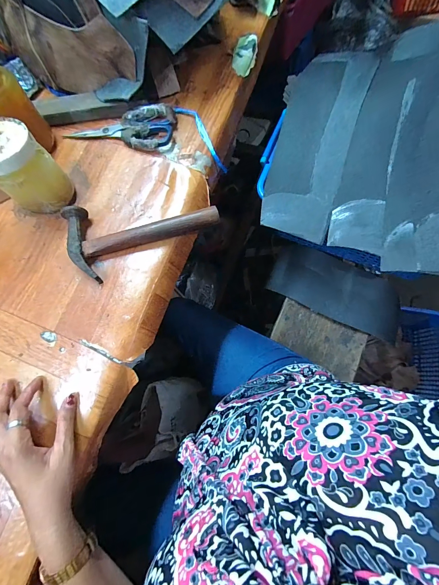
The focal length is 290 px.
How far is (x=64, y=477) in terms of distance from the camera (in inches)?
12.73

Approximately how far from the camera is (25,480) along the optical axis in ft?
1.028

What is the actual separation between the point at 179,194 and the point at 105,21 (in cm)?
24.6

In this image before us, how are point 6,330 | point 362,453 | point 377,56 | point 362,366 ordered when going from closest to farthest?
point 362,453
point 6,330
point 377,56
point 362,366

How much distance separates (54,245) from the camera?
0.434 m

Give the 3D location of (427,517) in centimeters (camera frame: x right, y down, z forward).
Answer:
(10.3, 11.2, 14.6)

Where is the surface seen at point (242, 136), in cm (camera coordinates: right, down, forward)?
(10.9, -74.7, 140.8)

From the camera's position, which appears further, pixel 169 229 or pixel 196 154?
pixel 196 154

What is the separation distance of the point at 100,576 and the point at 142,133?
580 millimetres

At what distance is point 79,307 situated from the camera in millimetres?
409

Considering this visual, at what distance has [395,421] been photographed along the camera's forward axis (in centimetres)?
20.6

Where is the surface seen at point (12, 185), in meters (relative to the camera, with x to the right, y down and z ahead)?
(-0.265, -0.137, 0.377)

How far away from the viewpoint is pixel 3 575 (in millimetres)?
334

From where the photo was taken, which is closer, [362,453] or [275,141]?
[362,453]

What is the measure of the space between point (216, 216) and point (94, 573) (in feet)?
1.458

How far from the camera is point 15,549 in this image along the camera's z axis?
1.120ft

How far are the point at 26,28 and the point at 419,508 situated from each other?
70.6 cm

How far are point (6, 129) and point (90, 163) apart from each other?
4.70 inches

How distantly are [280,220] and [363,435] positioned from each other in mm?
433

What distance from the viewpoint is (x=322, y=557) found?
149 mm

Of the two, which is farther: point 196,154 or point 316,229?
point 316,229

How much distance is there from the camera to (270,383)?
40.0 centimetres

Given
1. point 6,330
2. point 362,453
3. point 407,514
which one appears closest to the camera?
point 407,514
